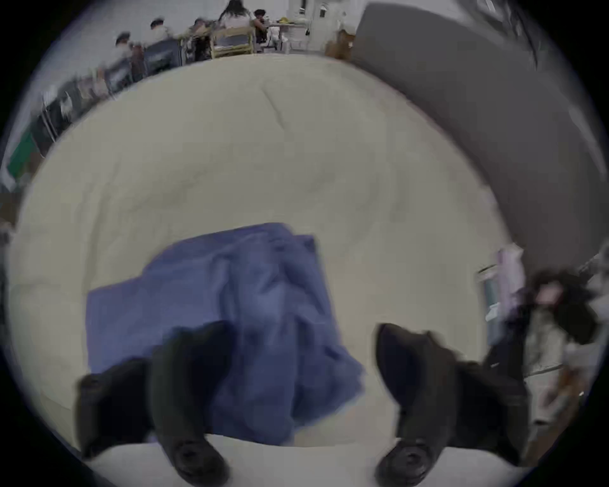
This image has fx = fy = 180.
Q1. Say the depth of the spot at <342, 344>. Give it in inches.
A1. About 6.4 inches.

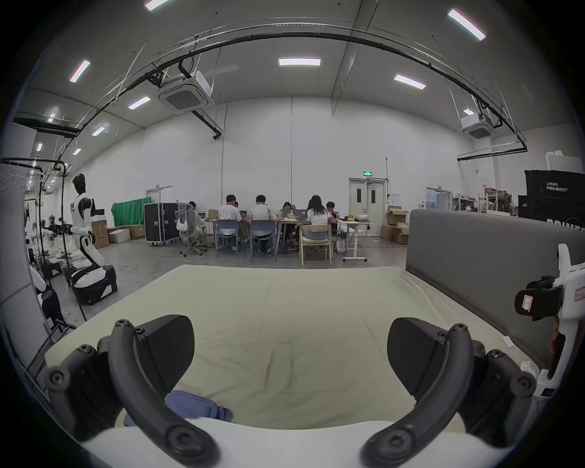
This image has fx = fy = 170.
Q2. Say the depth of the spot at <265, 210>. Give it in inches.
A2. About 127.4 inches.

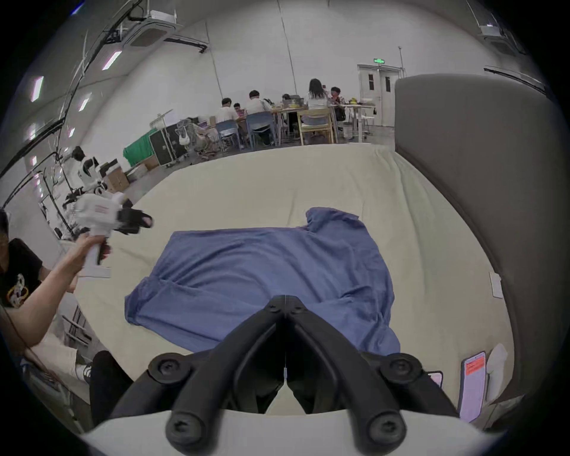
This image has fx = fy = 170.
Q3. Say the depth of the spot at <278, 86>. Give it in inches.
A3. About 165.2 inches.

